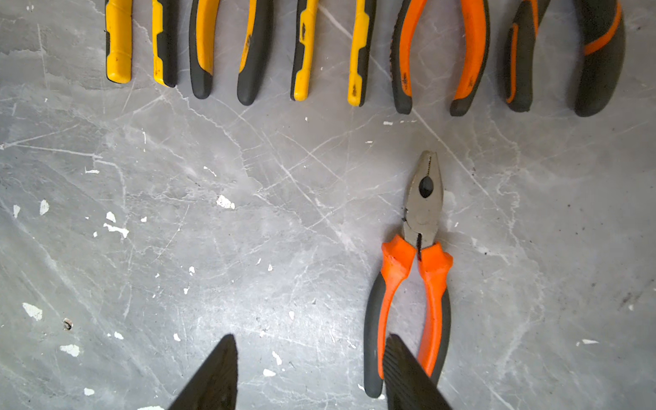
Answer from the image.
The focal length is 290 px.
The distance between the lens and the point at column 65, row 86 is 215 millimetres.
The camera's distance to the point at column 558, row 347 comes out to 211 millimetres.
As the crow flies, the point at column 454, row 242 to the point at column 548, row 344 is 87 millimetres.
